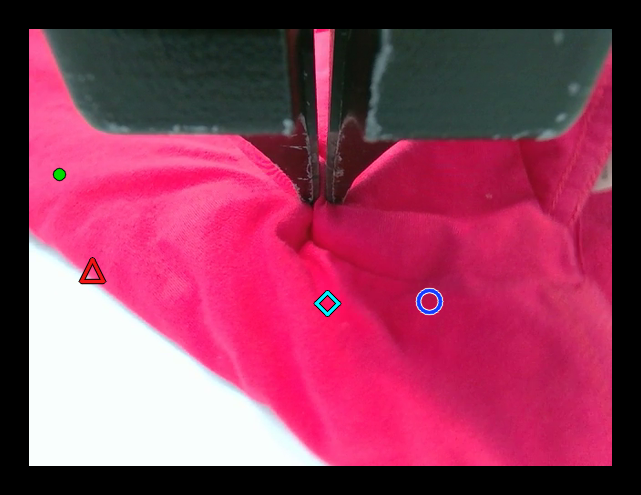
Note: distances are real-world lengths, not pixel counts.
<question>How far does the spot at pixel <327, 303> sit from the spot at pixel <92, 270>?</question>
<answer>9.6cm</answer>
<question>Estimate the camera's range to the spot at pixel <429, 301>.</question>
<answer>12.1cm</answer>
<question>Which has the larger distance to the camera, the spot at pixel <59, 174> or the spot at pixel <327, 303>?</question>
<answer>The spot at pixel <59, 174></answer>
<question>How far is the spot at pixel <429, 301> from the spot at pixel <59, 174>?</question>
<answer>18.5cm</answer>
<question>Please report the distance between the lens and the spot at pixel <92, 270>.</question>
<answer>14.1cm</answer>
